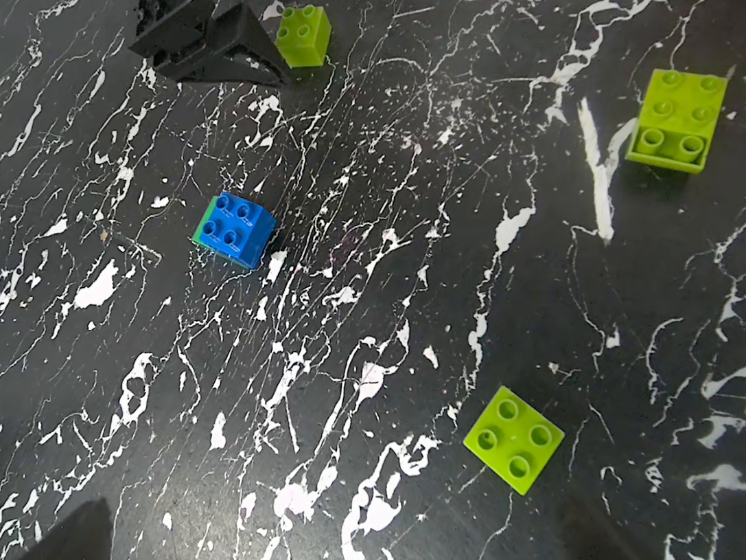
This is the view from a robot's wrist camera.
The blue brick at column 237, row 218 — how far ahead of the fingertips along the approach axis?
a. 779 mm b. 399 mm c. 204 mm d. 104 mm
c. 204 mm

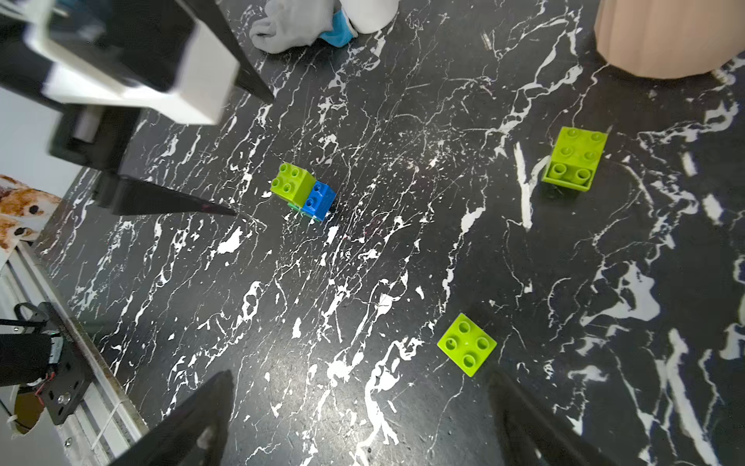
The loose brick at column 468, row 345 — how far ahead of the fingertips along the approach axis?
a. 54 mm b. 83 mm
b. 83 mm

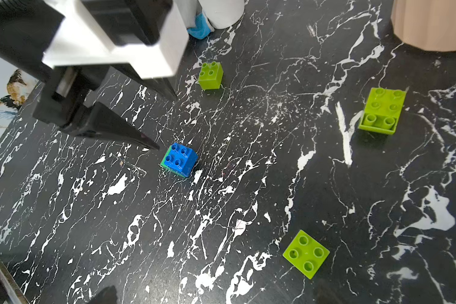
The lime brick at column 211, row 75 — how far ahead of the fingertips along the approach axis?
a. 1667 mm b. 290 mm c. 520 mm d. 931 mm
b. 290 mm

